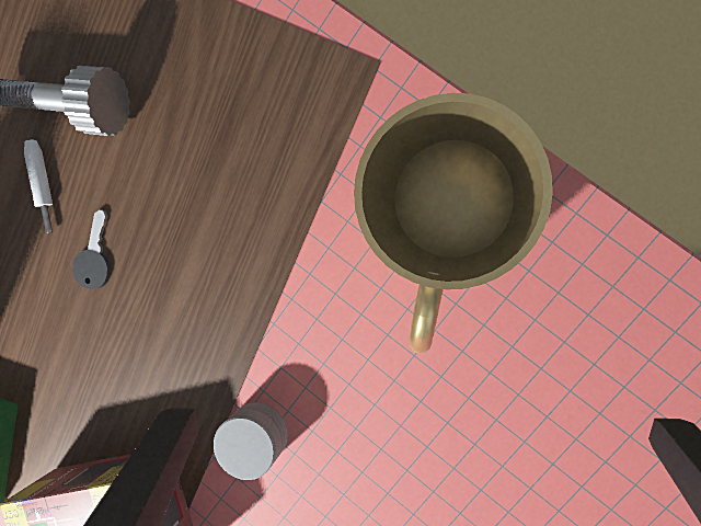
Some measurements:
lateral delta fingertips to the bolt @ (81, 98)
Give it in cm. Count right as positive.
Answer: -16.7
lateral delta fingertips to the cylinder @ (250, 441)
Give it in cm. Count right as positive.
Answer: -7.5
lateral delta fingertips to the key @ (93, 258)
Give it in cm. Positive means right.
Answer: -18.4
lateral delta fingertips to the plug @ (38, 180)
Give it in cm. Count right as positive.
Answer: -21.8
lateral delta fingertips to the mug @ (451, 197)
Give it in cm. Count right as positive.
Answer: 3.6
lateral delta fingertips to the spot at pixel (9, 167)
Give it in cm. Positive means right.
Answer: -24.6
